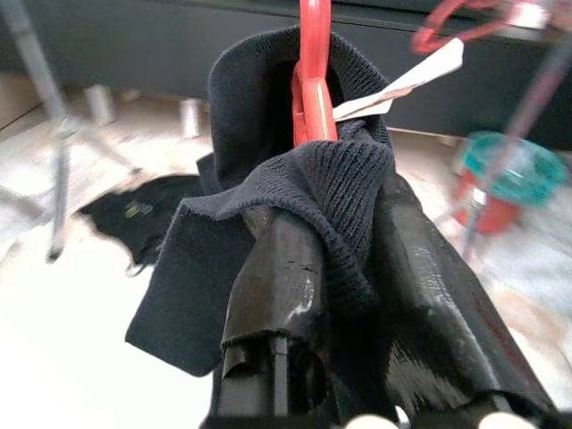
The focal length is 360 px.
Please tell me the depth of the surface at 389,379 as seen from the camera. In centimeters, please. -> About 6 cm.
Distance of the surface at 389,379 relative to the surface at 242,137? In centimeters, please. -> Just about 9 cm.
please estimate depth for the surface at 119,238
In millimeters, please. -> 1010 mm.
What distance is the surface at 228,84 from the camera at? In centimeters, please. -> Approximately 11 cm.
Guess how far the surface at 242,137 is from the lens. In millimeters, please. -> Close to 125 mm.
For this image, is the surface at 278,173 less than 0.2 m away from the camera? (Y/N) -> Y.
